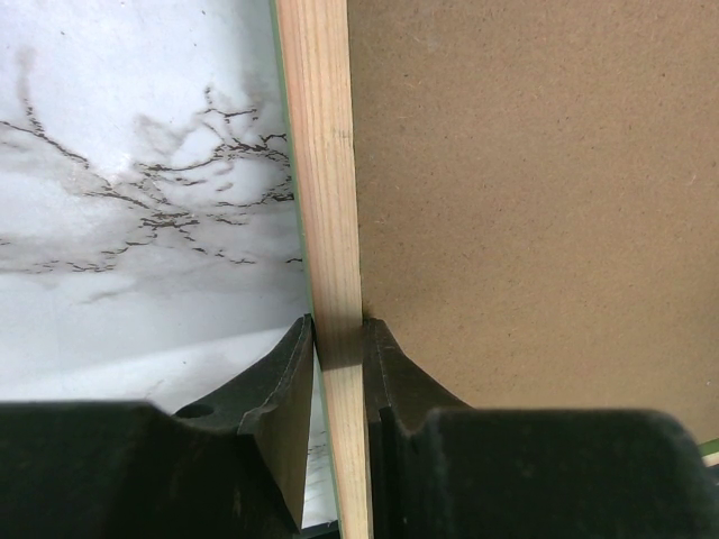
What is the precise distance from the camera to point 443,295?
0.163 metres

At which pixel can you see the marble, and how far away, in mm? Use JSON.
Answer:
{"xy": [135, 135], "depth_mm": 112}

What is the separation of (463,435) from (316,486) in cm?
20.3

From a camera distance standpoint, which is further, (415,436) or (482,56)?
(482,56)

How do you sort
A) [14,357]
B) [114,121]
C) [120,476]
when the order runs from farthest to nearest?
[14,357], [114,121], [120,476]

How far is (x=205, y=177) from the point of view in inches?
4.82

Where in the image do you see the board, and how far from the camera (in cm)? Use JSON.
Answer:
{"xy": [539, 168], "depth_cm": 14.6}

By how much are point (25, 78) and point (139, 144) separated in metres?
0.026

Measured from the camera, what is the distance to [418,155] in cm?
13.3

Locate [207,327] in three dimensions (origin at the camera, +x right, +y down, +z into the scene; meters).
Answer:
(-0.053, 0.018, 0.149)

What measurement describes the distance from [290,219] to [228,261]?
24mm

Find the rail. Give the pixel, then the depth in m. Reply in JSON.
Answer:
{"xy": [320, 168], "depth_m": 0.119}

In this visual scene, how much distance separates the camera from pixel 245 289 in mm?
144

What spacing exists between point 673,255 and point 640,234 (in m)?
0.025

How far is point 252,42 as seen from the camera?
10.8cm

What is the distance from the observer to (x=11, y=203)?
0.113 metres

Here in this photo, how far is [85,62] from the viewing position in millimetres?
101

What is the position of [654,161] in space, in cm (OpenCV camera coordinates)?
(10.5, -4.1, 15.7)

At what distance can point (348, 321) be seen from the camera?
14.3 cm

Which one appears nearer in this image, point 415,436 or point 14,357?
point 415,436
